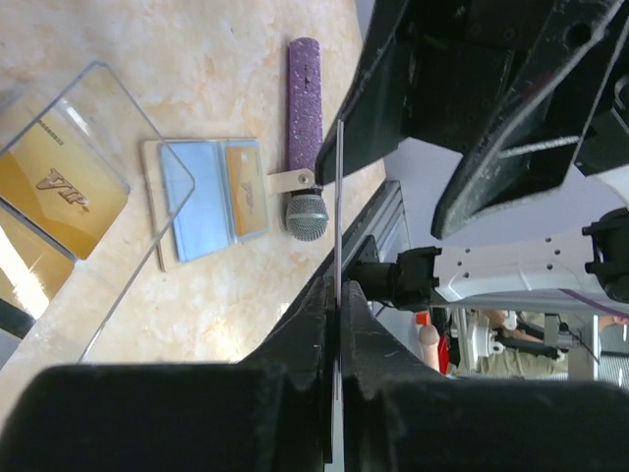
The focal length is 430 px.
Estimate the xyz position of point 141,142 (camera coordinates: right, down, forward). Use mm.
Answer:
(-132, -72, 329)

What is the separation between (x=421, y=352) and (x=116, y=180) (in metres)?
0.873

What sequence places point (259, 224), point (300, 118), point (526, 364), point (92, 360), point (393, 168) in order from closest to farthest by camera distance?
point (92, 360), point (259, 224), point (300, 118), point (393, 168), point (526, 364)

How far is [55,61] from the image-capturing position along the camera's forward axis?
0.896ft

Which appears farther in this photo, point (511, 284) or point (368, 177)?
point (368, 177)

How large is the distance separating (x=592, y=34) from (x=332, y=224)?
49.4 cm

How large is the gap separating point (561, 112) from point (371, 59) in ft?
0.260

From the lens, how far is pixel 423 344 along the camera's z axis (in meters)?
1.009

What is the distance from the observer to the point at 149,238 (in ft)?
1.099

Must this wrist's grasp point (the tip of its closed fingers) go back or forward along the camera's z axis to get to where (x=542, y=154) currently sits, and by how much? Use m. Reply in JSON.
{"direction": "forward", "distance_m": 0.027}

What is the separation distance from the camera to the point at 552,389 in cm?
3.1

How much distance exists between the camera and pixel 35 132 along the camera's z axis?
0.857 ft

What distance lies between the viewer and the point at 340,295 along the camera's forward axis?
0.413 ft

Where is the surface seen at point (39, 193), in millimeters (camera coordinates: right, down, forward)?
(-160, -25, 255)

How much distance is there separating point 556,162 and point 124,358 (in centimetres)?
30.3

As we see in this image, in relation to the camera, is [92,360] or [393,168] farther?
[393,168]

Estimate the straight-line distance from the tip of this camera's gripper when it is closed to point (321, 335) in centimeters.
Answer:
5.7

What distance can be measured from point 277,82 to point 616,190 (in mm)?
363

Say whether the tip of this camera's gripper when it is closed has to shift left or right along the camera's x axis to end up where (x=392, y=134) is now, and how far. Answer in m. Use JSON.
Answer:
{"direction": "right", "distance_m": 0.030}

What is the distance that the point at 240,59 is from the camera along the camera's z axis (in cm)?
43.7

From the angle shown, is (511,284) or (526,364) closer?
(511,284)

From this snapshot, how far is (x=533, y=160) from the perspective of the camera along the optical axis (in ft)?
0.584

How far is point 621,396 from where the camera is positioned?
31 mm

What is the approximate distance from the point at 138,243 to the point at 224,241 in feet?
0.303

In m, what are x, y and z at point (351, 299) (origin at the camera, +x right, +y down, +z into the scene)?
(0.010, 0.018, 0.118)

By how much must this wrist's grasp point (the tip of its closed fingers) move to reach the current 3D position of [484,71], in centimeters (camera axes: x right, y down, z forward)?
(6.8, -9.3, 3.6)

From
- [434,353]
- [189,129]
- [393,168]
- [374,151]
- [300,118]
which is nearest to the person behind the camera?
[374,151]
